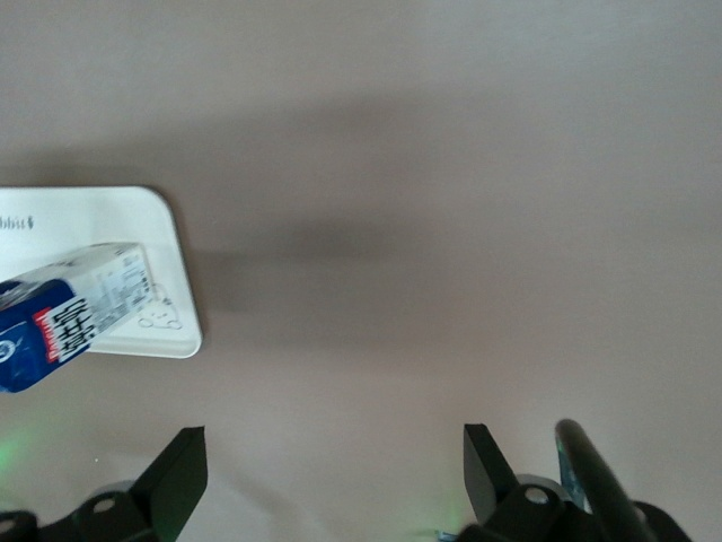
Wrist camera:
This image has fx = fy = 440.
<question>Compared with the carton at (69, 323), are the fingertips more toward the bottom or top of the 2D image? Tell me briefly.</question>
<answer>The fingertips are nearer the bottom of the 2D image than the carton at (69, 323).</answer>
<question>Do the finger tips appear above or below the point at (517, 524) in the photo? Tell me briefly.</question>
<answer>The finger tips appear above the point at (517, 524) in the photo.</answer>
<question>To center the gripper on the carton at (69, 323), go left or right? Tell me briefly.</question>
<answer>That's left.</answer>
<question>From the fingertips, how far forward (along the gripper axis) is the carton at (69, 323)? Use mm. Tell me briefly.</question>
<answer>Still 240 mm.</answer>
